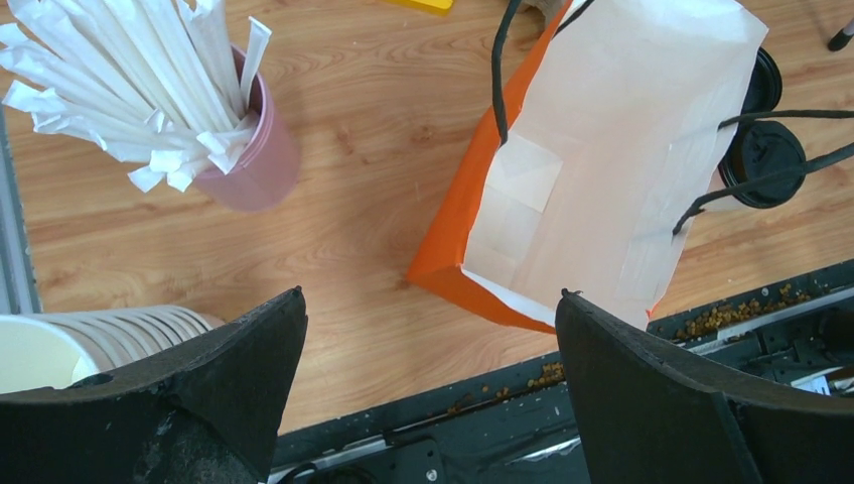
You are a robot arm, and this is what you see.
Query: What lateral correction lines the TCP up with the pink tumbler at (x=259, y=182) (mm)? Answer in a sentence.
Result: The side-to-side move that centers the gripper on the pink tumbler at (x=259, y=182) is 150 mm to the left.
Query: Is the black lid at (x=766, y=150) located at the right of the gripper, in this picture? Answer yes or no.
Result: yes
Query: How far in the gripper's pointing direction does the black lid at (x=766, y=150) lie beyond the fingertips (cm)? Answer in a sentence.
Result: Looking down the gripper's axis, the fingertips are behind the black lid at (x=766, y=150) by 25.6 cm.
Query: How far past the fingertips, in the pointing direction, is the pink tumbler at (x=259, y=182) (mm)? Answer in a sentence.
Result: Along the gripper's pointing direction, the pink tumbler at (x=259, y=182) lies ahead of the fingertips by 196 mm.
